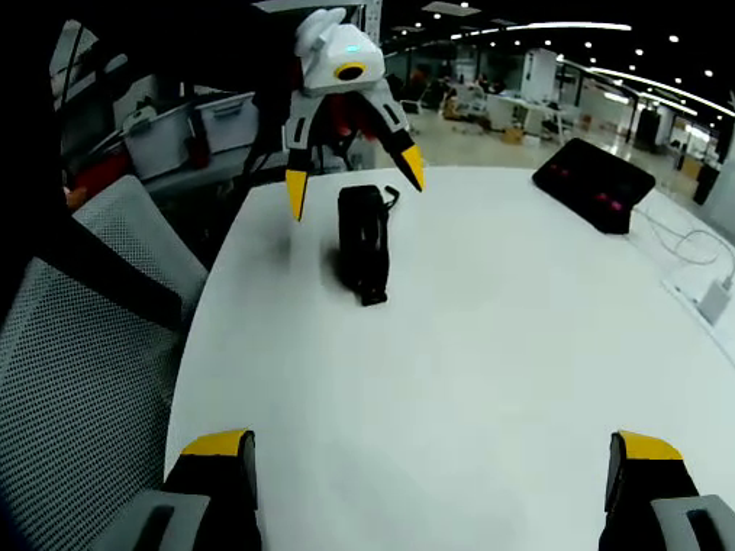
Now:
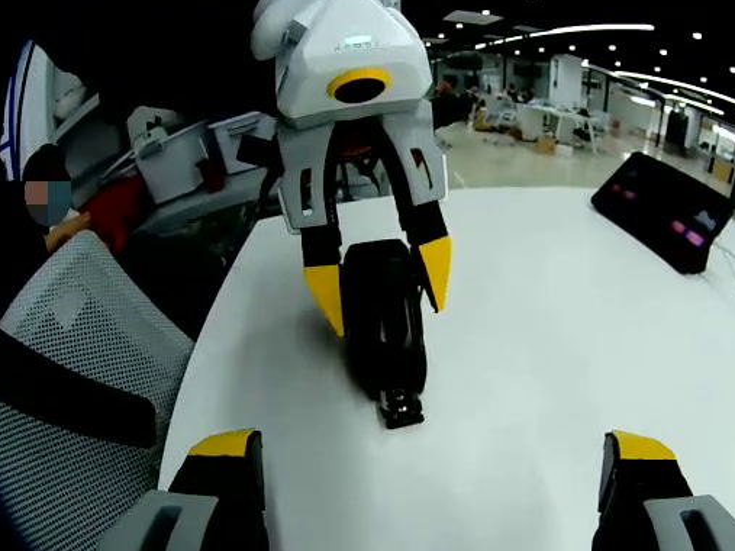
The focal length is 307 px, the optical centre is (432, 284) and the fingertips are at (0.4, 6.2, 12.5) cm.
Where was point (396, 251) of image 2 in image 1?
[373, 190]
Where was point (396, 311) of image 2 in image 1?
[372, 224]
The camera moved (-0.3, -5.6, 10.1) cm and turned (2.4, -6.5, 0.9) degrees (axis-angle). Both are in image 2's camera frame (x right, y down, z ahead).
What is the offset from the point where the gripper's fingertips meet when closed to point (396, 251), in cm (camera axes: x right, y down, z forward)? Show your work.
In image 1: (373, 190)
Lens distortion: too large to triangulate
Depth by eye ≈ 17.5 cm
Right of the camera = (x − centre x) × depth / focal length = (396 − 432) × 17.5 / 307 = -2.1 cm
Down from the camera = (y − centre y) × depth / focal length = (251 − 284) × 17.5 / 307 = -1.9 cm
Offset = (right, down, depth) − fingertips = (-2.1, -1.9, 17.5) − (0.4, 6.2, 12.5) = (-2.5, -8.1, 5.0) cm
Would the fingertips close on that exact spot? no
